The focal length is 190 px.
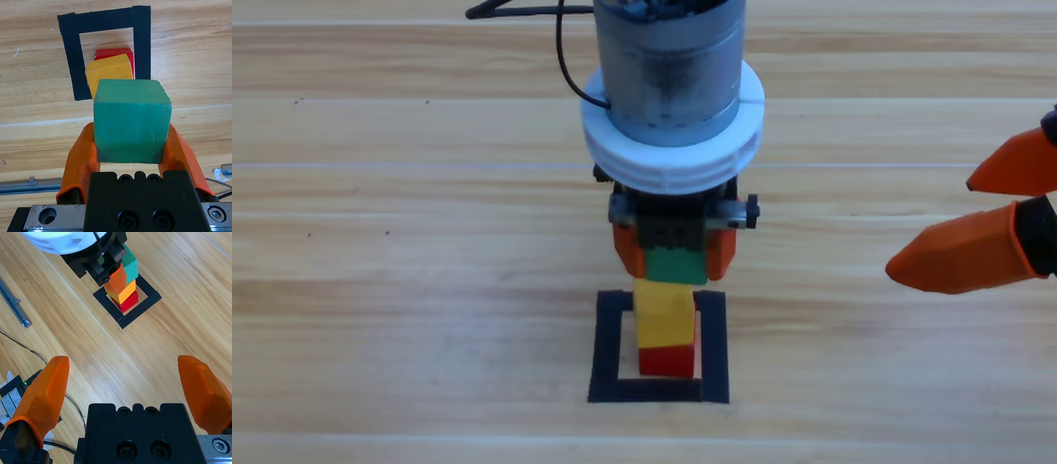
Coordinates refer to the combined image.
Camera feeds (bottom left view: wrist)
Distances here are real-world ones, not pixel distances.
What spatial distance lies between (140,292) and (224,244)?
0.196 m

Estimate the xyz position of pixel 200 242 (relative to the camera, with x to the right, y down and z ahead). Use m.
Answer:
(0.175, -0.219, 0.393)

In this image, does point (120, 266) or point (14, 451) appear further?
point (120, 266)

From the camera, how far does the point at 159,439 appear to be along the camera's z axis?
68 mm

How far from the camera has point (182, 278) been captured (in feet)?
1.262

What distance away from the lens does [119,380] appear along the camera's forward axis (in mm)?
365

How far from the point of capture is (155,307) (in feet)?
1.251

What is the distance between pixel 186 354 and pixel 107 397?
0.170 m

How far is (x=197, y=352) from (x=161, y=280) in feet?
0.533

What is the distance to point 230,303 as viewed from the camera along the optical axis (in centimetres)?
36.2

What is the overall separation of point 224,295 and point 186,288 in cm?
7.3

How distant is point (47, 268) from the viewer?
43.3 centimetres

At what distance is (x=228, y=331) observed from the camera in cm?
35.3

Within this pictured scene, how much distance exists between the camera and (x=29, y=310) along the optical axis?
0.420m

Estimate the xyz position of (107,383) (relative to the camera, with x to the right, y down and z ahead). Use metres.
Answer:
(-0.017, 0.070, 0.367)

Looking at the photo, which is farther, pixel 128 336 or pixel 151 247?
pixel 151 247

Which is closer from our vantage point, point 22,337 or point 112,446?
point 112,446
